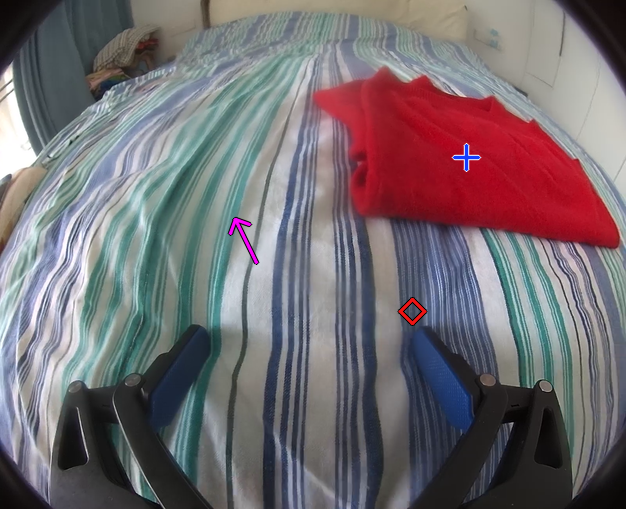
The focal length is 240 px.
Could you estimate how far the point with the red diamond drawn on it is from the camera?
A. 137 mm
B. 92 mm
B
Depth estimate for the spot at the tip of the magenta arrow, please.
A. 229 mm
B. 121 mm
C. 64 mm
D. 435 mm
B
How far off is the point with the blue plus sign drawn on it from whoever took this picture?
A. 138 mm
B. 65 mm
A
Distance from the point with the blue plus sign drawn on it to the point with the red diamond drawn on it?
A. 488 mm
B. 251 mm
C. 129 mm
C
